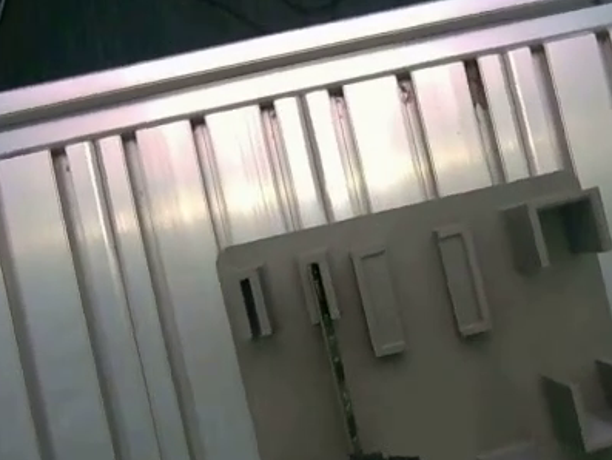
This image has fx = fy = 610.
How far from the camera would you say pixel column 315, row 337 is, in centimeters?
33.2 cm

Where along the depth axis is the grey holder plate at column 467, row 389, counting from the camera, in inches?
12.9 in

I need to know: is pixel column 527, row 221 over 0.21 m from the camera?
yes

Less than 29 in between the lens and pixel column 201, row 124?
yes

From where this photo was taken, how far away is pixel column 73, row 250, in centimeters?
34.8 cm

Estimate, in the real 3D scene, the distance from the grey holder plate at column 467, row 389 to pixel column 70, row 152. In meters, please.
0.257 m

